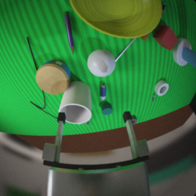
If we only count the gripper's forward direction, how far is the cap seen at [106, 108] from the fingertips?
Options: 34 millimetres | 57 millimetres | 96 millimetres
96 millimetres
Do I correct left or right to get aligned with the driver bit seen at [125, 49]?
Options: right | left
right
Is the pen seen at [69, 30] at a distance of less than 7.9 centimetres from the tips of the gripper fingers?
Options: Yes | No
No
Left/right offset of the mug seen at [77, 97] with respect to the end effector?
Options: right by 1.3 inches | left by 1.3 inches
left by 1.3 inches
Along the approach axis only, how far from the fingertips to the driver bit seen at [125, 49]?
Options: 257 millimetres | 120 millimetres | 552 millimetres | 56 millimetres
120 millimetres
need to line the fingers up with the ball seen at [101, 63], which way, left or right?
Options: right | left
right
